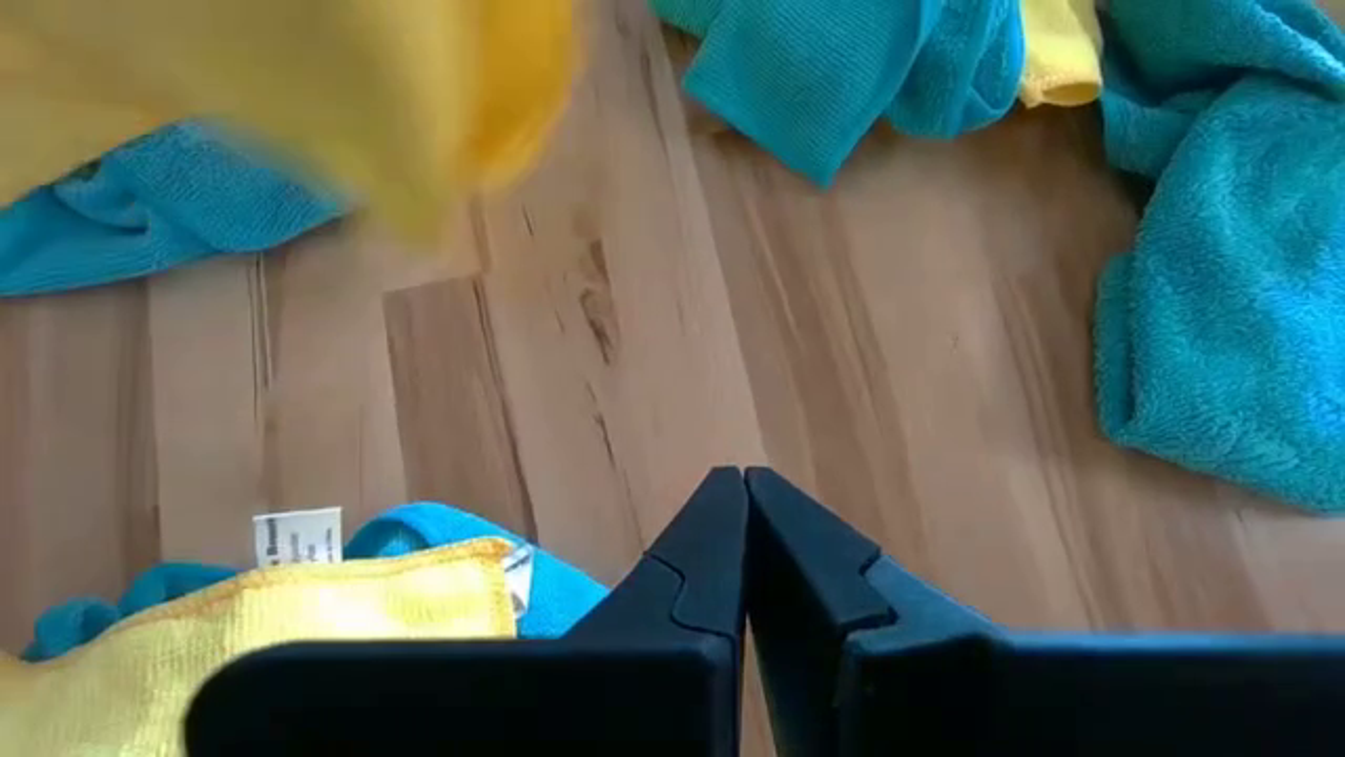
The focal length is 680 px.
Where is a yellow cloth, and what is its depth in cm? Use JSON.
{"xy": [1062, 34], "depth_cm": 25.6}
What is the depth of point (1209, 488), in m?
0.26
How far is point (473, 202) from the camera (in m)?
0.28
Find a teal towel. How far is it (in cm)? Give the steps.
Position in the image: (810, 66)
Edge pixels: (690, 92), (1016, 92)
Apparent span = 1016 - 690 = 326 px
Actual span ≈ 12.0 cm
Distance = focal length × actual span / apparent span = 680 × 12.0 / 326 = 25.0 cm
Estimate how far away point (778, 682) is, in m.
0.08
